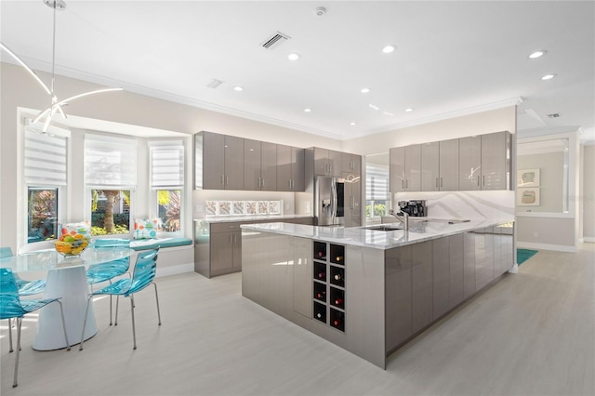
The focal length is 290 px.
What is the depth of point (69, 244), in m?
2.369
